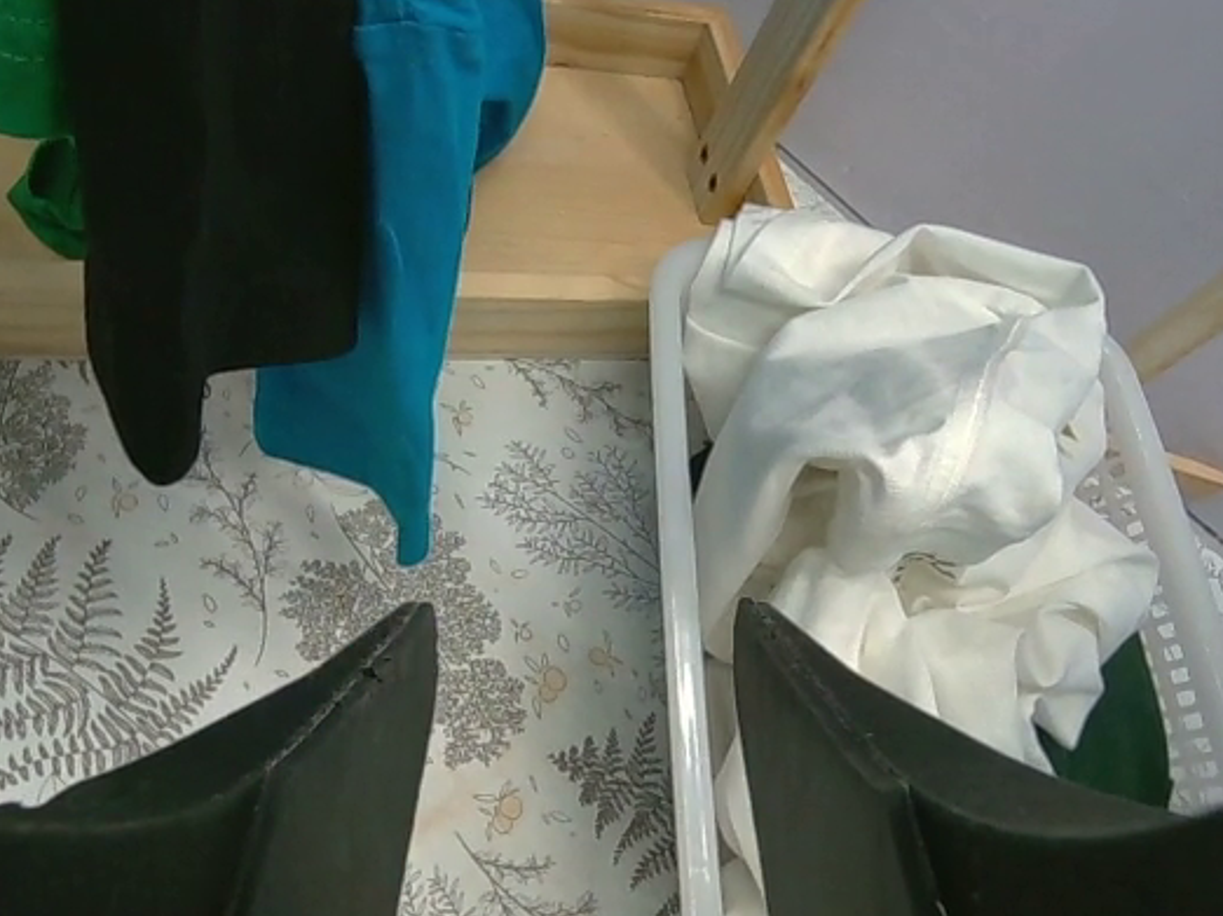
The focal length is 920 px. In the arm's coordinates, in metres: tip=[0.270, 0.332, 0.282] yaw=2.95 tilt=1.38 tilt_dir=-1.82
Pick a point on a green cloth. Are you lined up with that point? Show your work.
Green cloth: pixel (1121, 757)
Going straight down, the gripper lands at: (411, 850)
Offset right in the image ~ 0.290 m
Offset up in the image ~ 0.037 m
Image right, in the arm's axes = (cos(yaw), sin(yaw)) = (cos(2.95), sin(2.95)) = (-0.982, 0.190)
Image up, in the arm's axes = (-sin(yaw), cos(yaw)) = (-0.190, -0.982)
Move = offset right * image right + offset up * image up = 0.290 * (-0.982, 0.190) + 0.037 * (-0.190, -0.982) = (-0.292, 0.019) m
Target = tip + move = (0.270, 0.332) + (-0.292, 0.019) = (-0.022, 0.351) m
Length of the move = sqrt((-0.292)**2 + 0.019**2) = 0.293 m
Lined up (within 0.02 m)? 0.293 >= 0.02, so no
